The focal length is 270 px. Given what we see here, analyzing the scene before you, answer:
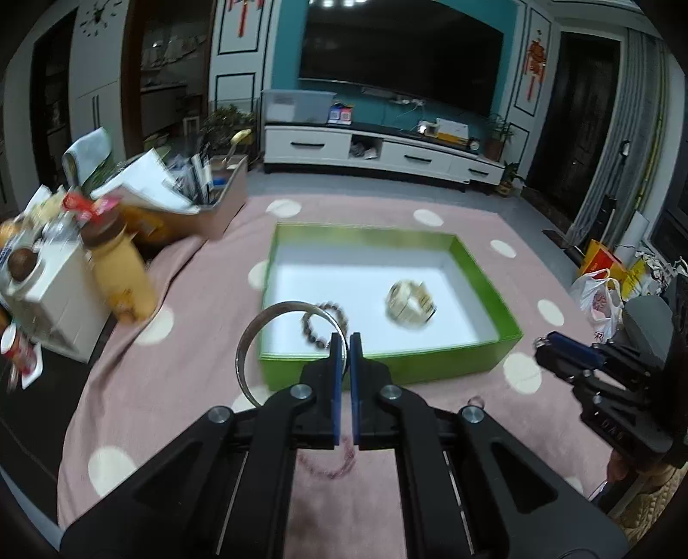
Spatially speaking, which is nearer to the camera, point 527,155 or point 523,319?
point 523,319

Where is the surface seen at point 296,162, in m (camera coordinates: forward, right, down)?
(1.755, -0.343, -0.788)

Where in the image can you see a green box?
[392,363]

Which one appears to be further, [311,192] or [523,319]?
[311,192]

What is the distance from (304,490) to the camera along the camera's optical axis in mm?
170

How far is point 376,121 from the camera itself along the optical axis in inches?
75.45

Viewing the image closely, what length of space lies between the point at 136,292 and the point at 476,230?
0.678 meters

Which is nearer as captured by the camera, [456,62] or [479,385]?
[479,385]

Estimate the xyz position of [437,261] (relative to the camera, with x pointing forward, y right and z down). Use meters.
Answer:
(0.423, 0.157, -0.018)

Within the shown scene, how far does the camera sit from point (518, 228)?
5.871 ft

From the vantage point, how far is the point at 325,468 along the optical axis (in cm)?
19.0

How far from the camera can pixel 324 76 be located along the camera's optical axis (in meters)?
1.566

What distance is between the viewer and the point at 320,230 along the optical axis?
36.0cm

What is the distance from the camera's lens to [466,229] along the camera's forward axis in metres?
0.574

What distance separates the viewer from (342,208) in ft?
1.833

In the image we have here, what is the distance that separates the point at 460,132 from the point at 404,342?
2352 mm

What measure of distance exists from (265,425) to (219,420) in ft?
0.050

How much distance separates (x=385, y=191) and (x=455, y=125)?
101.9cm

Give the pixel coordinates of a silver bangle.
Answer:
[258, 327]
